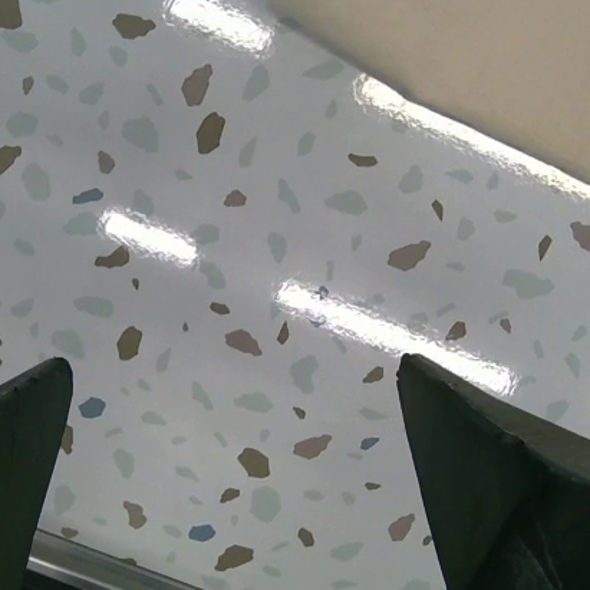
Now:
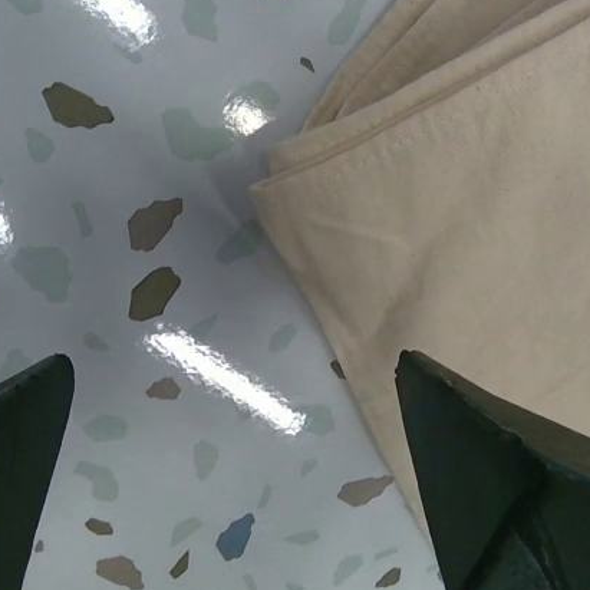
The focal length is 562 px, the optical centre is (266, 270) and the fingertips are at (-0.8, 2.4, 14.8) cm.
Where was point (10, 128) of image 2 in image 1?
[101, 50]
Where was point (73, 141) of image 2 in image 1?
[137, 46]
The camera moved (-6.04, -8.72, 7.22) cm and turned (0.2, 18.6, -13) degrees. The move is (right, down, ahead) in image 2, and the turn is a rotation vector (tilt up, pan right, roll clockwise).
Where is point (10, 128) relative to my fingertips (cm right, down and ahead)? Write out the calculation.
In image 1: (101, 50)
Lens distortion: small
With the camera's turn undone = (101, 50) rotated by (-0.2, -18.6, 13) degrees = (-57, -39)
Disparity in y = -39 − 128 = -167 px
Pixels from centre = -39 − 270 = -309 px
Depth = (focal length × move down − pixels from centre × move ahead) ÷ disparity = (562 × (-8.72) − (-309) × 7.22) ÷ (-167) = (-4900.64 − (-2230.98)) ÷ (-167) = -2669.66 ÷ (-167) = 16.0 cm
Right of the camera = (x − centre x) × depth ÷ focal length = (10 − 266) × 16.0 ÷ 562 = -7.3 cm
Down from the camera = (y − centre y) × depth ÷ focal length = (128 − 270) × 16.0 ÷ 562 = -4.0 cm
From the fingertips = (right, down, depth) − fingertips = (-7.3, -4.0, 16.0) − (-0.8, 2.4, 14.8) = (-6.5, -6.4, 1.2) cm
Would closing now pinch that exact spot? no
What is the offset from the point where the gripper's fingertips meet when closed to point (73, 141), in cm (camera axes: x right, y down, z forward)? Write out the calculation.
In image 1: (137, 46)
Lens distortion: small
With the camera's turn undone = (137, 46) rotated by (-0.2, -18.6, 13) degrees = (-12, -28)
Disparity in y = -28 − 141 = -169 px
Pixels from centre = -28 − 270 = -298 px
Depth = (focal length × move down − pixels from centre × move ahead) ÷ disparity = (562 × (-8.72) − (-298) × 7.22) ÷ (-169) = (-4900.64 − (-2151.56)) ÷ (-169) = -2749.08 ÷ (-169) = 16.3 cm
Right of the camera = (x − centre x) × depth ÷ focal length = (73 − 266) × 16.3 ÷ 562 = -5.6 cm
Down from the camera = (y − centre y) × depth ÷ focal length = (141 − 270) × 16.3 ÷ 562 = -3.7 cm
From the fingertips = (right, down, depth) − fingertips = (-5.6, -3.7, 16.3) − (-0.8, 2.4, 14.8) = (-4.8, -6.1, 1.5) cm
Would closing now pinch that exact spot? no
